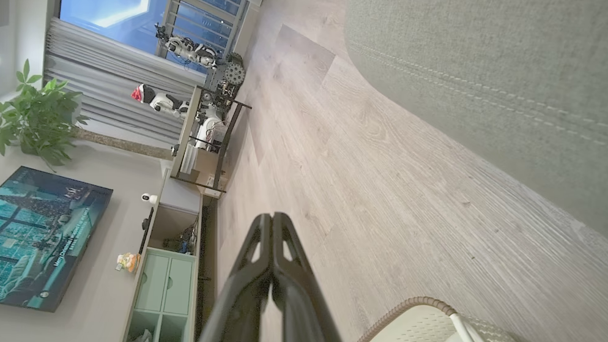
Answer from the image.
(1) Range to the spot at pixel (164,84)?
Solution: about 338.4 centimetres
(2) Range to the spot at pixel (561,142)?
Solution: about 22.3 centimetres
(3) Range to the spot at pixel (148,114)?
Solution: about 340.1 centimetres
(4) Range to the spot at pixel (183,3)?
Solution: about 331.1 centimetres
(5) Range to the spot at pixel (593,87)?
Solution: about 19.6 centimetres
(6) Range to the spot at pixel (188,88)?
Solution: about 347.6 centimetres
